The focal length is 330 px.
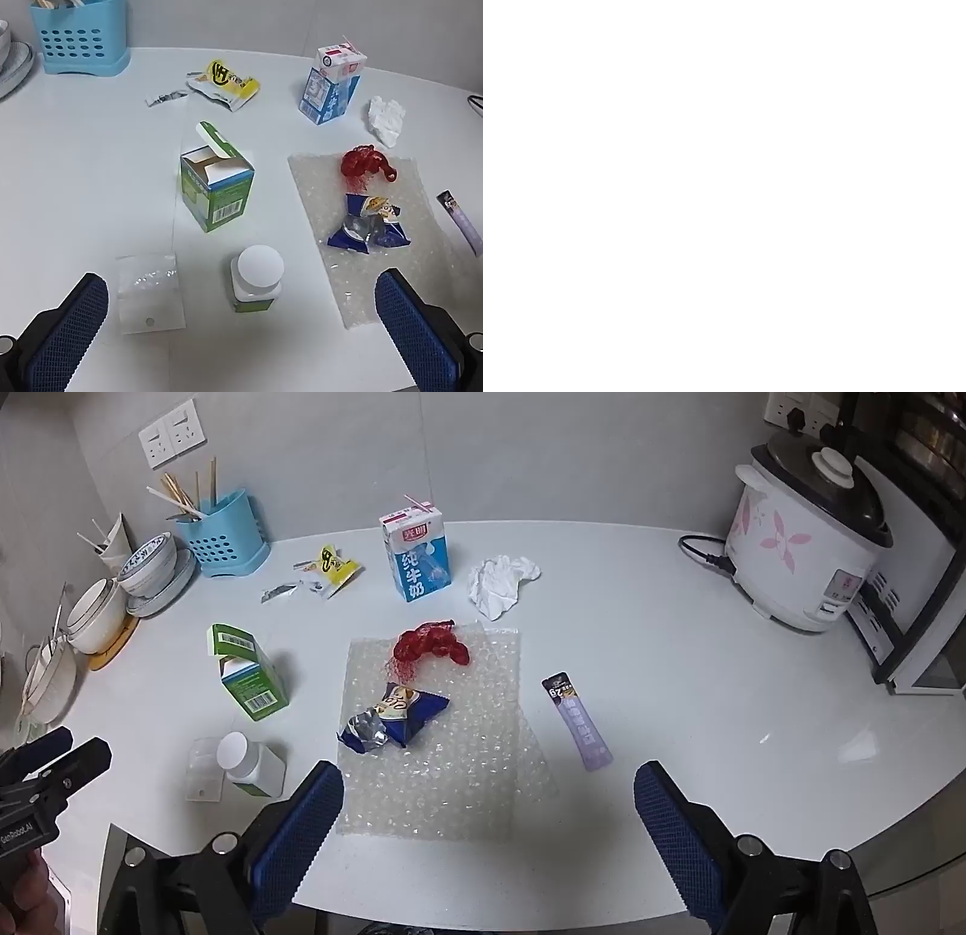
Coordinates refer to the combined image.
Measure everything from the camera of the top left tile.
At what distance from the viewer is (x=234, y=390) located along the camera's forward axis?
24.8 centimetres

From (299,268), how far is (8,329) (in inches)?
11.83

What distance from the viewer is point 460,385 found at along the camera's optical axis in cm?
5.4

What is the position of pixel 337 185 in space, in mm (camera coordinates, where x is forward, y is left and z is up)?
(393, -117, 13)

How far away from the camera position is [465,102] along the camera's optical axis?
58.3 cm

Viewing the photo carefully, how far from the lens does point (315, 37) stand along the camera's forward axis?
53.4cm

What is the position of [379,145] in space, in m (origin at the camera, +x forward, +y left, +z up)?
(0.450, -0.201, 0.073)

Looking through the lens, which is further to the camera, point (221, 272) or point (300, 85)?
point (300, 85)

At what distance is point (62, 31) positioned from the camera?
0.41 m

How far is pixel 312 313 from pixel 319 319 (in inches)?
0.40

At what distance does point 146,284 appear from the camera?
0.973ft

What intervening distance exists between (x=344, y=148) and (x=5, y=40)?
564 millimetres

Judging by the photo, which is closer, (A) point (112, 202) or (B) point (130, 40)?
(A) point (112, 202)

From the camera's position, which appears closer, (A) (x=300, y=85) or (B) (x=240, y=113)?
(B) (x=240, y=113)

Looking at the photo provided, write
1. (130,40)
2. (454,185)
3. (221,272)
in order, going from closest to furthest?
(221,272) < (454,185) < (130,40)

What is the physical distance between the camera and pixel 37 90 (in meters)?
0.45

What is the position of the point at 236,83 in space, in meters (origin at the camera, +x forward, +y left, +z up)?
(0.468, 0.007, 0.166)

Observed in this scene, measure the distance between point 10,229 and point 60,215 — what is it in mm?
66

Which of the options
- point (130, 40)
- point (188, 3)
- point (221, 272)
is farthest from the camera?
point (130, 40)

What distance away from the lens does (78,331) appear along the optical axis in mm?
81

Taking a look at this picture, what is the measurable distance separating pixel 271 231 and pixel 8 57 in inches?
21.40

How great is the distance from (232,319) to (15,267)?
0.753 ft

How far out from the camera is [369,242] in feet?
1.02
